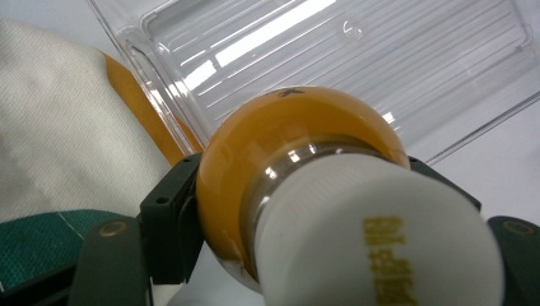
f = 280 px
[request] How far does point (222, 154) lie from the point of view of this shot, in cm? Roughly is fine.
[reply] 8 cm.
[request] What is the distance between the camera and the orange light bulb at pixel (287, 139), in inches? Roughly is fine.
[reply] 3 in.
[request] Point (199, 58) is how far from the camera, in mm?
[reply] 186 mm.
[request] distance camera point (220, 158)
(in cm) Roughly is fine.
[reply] 8 cm.
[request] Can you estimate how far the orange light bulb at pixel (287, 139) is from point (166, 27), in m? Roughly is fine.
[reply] 0.15 m.
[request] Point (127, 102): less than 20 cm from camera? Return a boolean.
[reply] True
